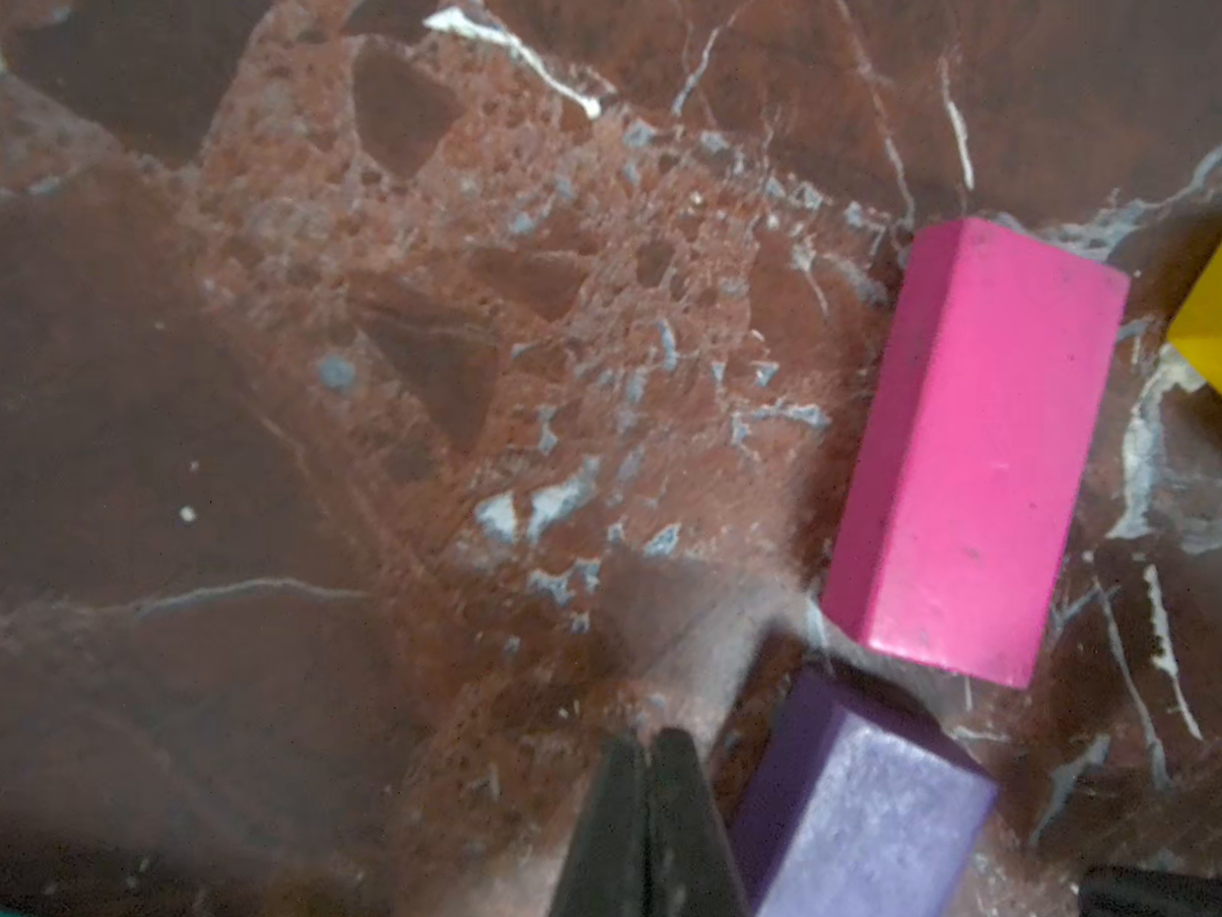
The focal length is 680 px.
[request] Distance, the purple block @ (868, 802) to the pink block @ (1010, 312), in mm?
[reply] around 69 millimeters
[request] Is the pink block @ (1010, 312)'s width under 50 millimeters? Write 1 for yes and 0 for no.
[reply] 1
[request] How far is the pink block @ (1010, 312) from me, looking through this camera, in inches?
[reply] around 3.9 inches
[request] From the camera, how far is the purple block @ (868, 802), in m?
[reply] around 0.097 meters
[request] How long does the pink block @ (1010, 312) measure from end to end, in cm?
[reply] around 6.0 centimeters
